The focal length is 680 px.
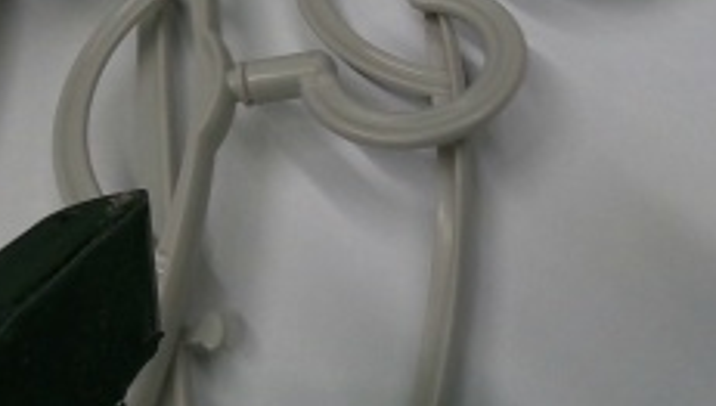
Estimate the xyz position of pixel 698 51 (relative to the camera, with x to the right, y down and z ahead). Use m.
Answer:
(0.108, -0.048, 0.203)

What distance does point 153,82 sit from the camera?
22.8 cm

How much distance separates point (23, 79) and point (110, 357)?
195 mm

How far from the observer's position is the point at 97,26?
9.78 inches

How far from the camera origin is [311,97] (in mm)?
203

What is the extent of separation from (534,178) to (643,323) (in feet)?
0.162

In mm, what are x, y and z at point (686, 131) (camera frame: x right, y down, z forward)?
(96, -21, 189)

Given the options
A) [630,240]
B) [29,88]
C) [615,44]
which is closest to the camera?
[630,240]

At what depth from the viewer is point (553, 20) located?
0.717 ft

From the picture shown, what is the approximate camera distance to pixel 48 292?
66mm

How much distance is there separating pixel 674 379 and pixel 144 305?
12.7 centimetres

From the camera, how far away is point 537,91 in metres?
0.205

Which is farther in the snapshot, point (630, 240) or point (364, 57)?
point (364, 57)

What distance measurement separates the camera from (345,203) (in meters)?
0.194

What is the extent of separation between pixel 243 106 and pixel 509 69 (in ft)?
0.279

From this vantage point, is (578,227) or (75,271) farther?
(578,227)

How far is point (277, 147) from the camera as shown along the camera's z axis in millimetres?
208

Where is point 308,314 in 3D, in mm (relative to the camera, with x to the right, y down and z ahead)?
(-12, 29, 178)

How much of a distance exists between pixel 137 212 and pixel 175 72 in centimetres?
16.2

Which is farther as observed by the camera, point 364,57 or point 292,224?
point 364,57

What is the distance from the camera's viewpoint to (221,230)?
0.643ft

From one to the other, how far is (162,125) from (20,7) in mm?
92

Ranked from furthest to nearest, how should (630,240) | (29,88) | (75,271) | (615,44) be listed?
1. (29,88)
2. (615,44)
3. (630,240)
4. (75,271)
